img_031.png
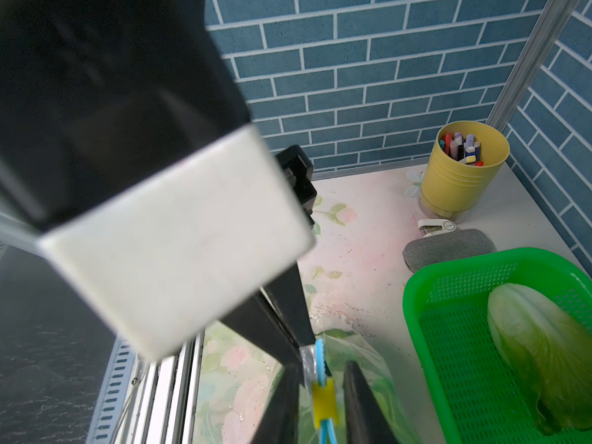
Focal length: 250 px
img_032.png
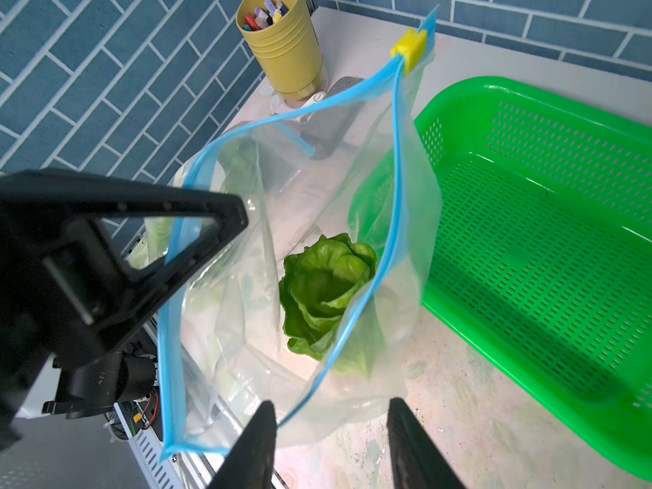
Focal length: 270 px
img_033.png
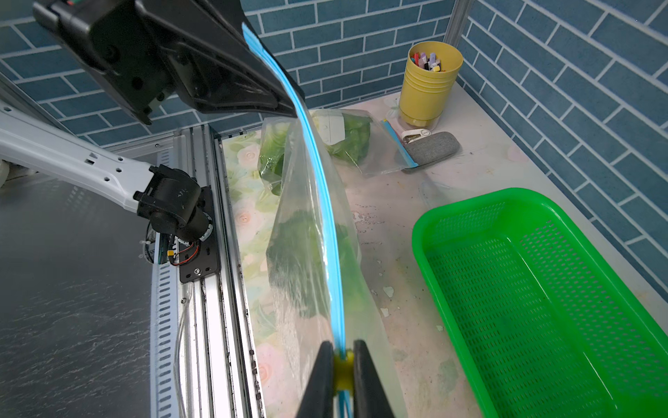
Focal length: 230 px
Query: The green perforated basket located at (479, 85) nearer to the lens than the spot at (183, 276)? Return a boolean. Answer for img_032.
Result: False
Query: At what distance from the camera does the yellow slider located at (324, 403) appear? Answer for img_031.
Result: Looks like 3.3 inches.
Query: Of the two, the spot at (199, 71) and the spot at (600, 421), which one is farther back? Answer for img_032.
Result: Farther: the spot at (199, 71)
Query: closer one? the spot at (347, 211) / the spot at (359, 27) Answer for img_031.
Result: Going with the spot at (359, 27).
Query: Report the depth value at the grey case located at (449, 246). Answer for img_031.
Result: The camera is 17.6 inches from the grey case located at (449, 246).
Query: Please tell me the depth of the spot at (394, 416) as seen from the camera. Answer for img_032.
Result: 3.3 inches.
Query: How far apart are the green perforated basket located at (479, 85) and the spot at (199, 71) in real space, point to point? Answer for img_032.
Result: Roughly 21.3 inches.
